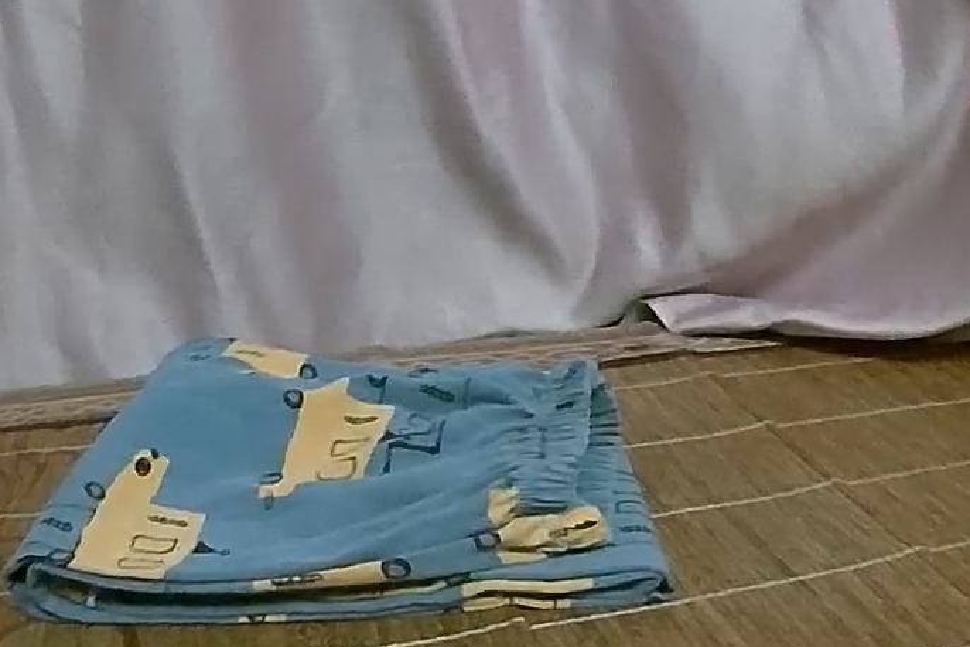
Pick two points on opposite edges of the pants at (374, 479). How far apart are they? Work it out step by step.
Actual size ~ 21.5 cm
Edges: (58, 486), (633, 475)
Size in the image = sqrt((633 - 58)**2 + (486 - 475)**2) = 575 px
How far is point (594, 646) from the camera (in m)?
0.332
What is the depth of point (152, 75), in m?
0.495
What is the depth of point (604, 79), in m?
0.558
